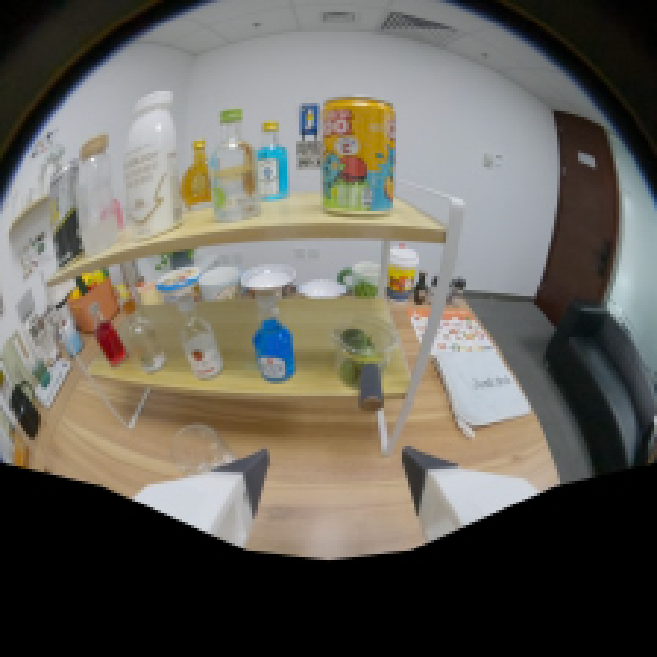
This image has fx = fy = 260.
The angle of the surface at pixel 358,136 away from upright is 3 deg.
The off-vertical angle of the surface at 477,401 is 89 deg.
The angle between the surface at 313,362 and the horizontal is 1 deg.
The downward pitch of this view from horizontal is 36 deg.
